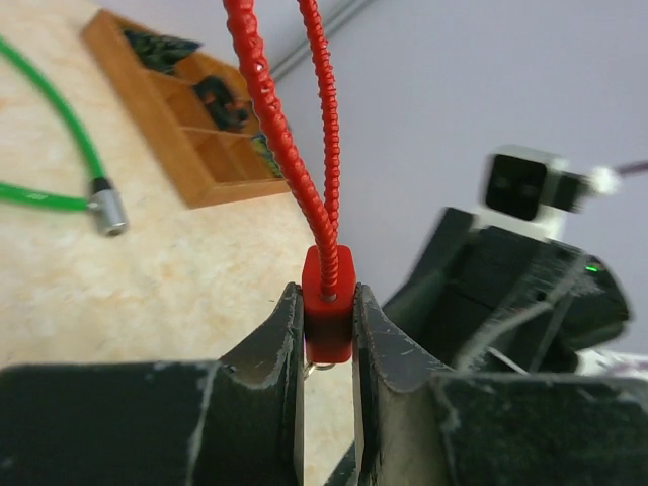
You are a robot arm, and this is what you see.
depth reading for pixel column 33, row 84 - 38.5 cm
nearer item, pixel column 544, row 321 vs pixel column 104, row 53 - pixel column 544, row 321
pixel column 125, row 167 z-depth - 43.2 cm
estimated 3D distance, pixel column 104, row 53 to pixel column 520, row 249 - 51.9 cm
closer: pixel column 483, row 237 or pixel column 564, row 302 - pixel column 564, row 302
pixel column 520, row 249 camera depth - 24.1 cm
